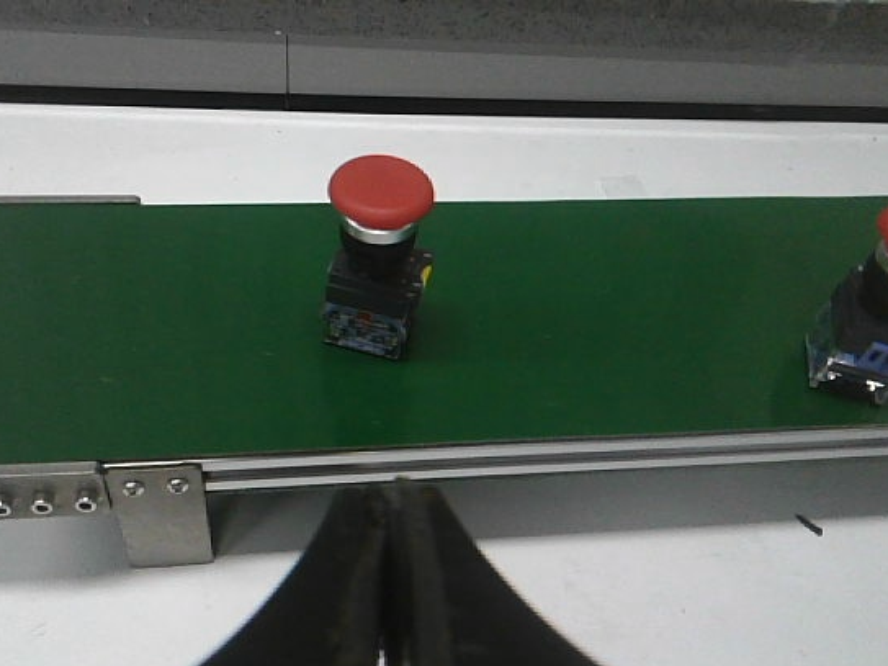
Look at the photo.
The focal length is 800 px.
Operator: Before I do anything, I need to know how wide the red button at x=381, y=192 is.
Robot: approximately 36mm
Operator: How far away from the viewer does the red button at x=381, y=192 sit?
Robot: approximately 275mm
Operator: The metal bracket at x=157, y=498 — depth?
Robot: approximately 297mm
